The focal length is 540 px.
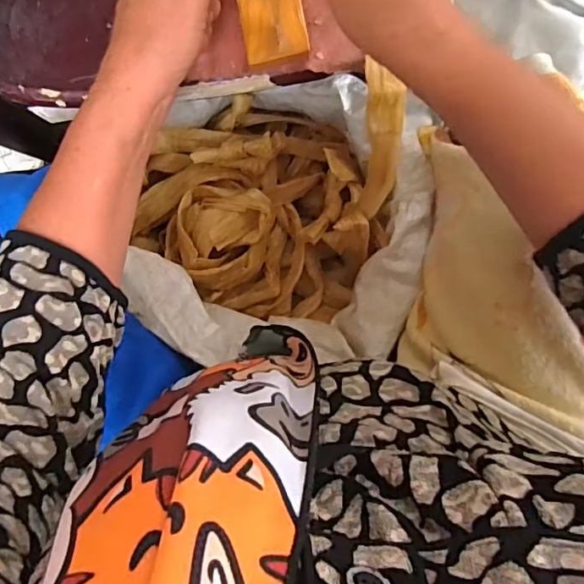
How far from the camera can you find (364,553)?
0.208 metres

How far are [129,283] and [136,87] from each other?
202 mm

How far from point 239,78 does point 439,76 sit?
180 mm

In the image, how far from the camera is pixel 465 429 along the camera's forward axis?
0.319m

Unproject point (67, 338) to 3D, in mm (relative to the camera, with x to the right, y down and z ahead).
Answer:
(-117, 24, 275)

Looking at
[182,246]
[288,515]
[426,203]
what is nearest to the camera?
[288,515]

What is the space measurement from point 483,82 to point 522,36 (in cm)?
35.3

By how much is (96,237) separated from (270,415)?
0.427ft

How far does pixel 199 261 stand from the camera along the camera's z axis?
1.603 feet

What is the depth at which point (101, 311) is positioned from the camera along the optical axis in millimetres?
294

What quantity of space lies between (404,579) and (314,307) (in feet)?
1.122

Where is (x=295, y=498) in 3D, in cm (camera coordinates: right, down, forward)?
(0.0, 7.5, 21.6)

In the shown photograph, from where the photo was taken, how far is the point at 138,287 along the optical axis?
0.434 m

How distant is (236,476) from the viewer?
20.9 cm

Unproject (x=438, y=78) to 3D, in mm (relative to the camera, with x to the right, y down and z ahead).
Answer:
(74, -110, 275)

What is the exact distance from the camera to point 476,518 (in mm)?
220

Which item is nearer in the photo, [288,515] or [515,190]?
[288,515]

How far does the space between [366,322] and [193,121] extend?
9.65 inches

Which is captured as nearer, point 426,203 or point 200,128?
point 426,203

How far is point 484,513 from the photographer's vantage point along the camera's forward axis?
21.9cm

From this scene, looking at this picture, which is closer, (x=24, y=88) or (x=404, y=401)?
(x=404, y=401)

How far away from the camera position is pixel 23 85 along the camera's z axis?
0.408 meters

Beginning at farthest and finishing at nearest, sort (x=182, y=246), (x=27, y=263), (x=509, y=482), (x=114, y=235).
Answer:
(x=182, y=246), (x=114, y=235), (x=27, y=263), (x=509, y=482)
